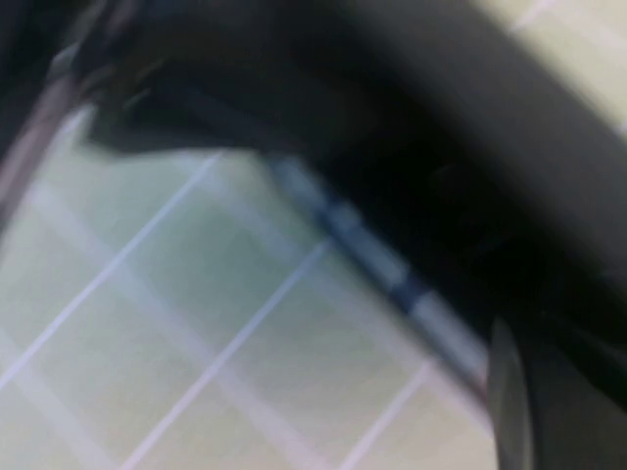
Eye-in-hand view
Based on this photo, what's the distance between pixel <450, 285> and pixel <344, 207>? Report lengths in mm. Just the number. 37
At what distance from the camera does pixel <258, 182> appear? Report lengths in mm. Just the number. 201
Between pixel <193, 130> and pixel <344, 207>, which is nearer the lens? pixel <193, 130>
Now find how far pixel <16, 395> is from pixel <605, 434>. Report lengths in mm. Just the number. 173
